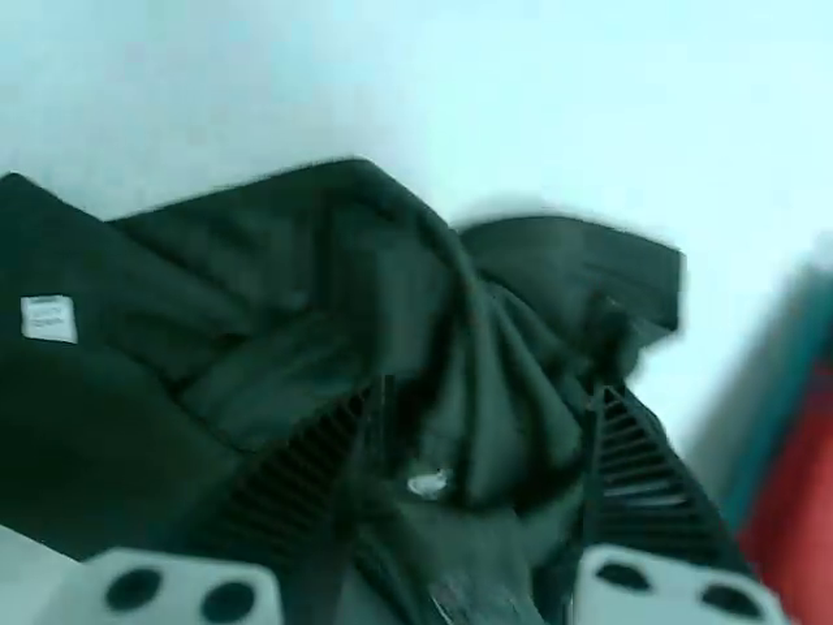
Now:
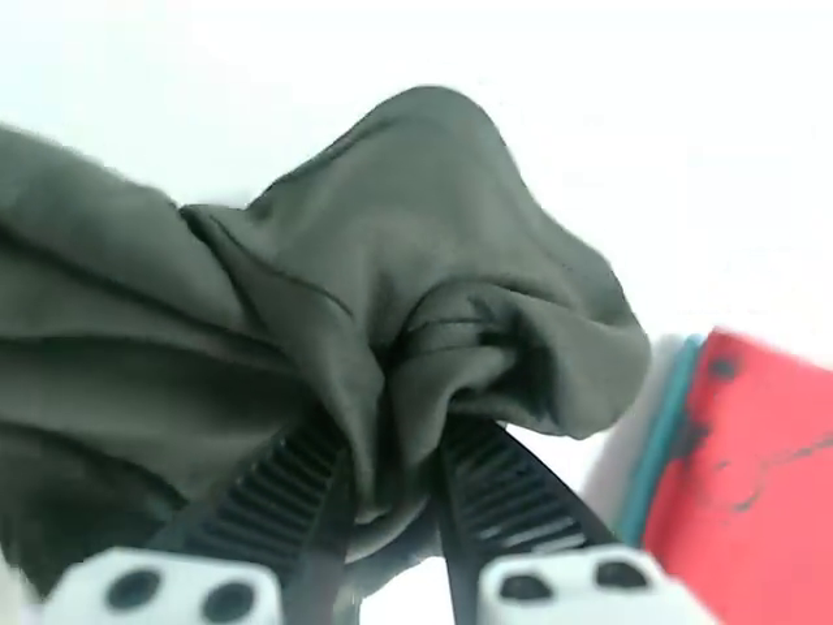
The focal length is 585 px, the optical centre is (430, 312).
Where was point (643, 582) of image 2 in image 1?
on the gripper
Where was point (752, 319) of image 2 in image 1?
out of view
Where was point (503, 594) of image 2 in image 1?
on the gripper
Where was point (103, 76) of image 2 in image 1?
out of view
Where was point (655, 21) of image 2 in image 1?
out of view
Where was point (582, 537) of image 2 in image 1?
on the gripper
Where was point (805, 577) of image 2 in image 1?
out of view
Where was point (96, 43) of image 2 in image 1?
out of view
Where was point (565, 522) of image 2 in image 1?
on the gripper
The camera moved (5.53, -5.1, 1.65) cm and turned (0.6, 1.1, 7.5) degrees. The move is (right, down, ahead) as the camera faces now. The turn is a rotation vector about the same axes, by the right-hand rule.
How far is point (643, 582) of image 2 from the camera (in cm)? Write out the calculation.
Same point in image 1: it moves with the camera, so can't triangulate
Depth ~ 7.5 cm
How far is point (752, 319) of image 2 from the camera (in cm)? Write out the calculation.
Same point in image 1: out of view, so can't triangulate
Depth ~ 23.6 cm
